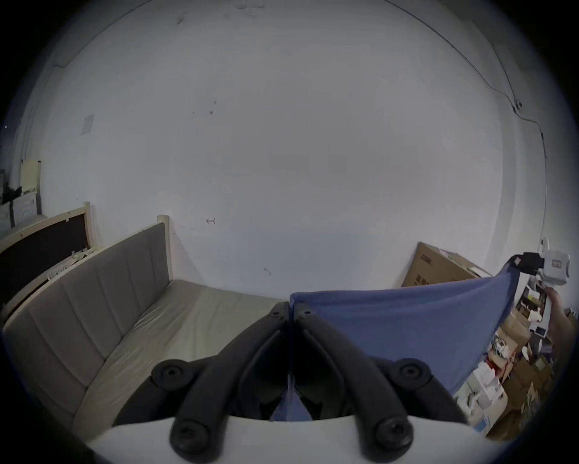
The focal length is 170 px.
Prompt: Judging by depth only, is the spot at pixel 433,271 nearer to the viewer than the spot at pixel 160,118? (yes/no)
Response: no

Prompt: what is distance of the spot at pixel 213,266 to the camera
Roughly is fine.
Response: The distance between the camera and the spot at pixel 213,266 comes out to 87 centimeters.

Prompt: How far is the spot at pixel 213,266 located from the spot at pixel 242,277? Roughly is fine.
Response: distance from the spot at pixel 213,266 to the spot at pixel 242,277 is roughly 17 centimeters

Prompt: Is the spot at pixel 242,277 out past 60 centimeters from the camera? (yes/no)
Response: yes

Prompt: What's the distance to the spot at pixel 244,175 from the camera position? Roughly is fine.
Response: The spot at pixel 244,175 appears at a camera distance of 75 centimeters.

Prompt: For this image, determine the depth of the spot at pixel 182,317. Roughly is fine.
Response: The distance between the lens and the spot at pixel 182,317 is 62 centimeters.

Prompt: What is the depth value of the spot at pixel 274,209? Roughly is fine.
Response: The z-distance from the camera to the spot at pixel 274,209 is 80 centimeters.

